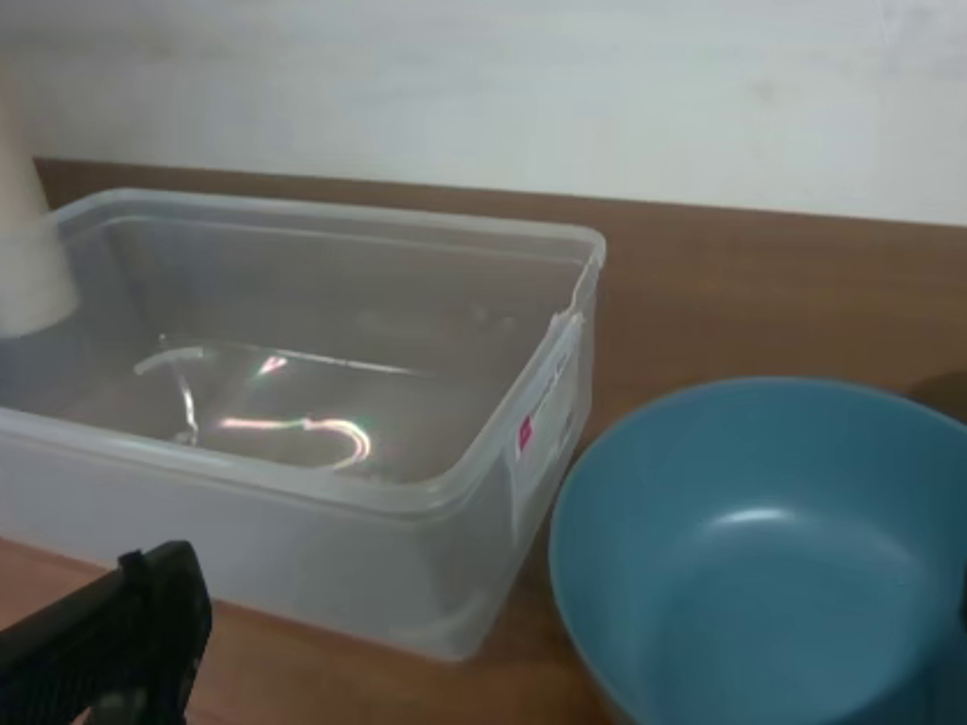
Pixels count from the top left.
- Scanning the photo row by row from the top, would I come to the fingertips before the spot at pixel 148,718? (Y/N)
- Y
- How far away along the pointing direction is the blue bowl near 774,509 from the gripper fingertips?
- approximately 178 millimeters
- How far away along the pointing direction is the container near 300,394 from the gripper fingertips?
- approximately 292 millimeters
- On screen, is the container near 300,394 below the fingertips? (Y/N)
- N
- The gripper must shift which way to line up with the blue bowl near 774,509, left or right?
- right
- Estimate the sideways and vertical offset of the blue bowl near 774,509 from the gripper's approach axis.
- right 86 millimeters, down 136 millimeters
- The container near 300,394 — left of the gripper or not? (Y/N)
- Y
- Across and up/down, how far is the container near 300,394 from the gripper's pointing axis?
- left 153 millimeters, down 150 millimeters
